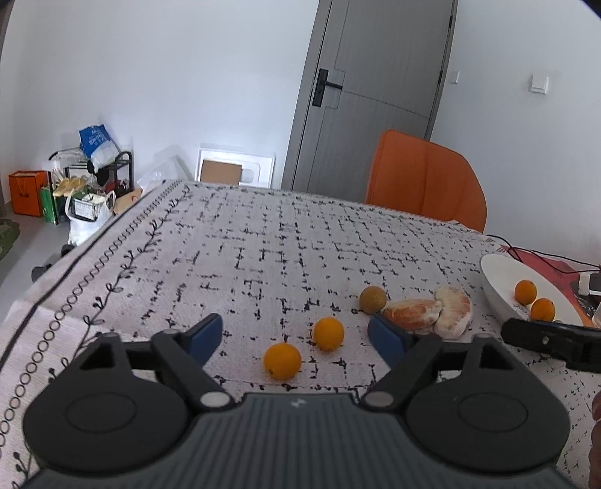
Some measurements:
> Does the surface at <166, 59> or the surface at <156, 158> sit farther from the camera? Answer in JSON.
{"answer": "surface at <156, 158>"}
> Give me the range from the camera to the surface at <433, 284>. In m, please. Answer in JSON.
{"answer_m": 0.31}
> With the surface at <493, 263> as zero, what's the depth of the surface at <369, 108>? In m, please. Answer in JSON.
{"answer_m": 1.15}
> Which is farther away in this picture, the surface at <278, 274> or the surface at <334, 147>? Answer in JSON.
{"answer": "surface at <334, 147>"}
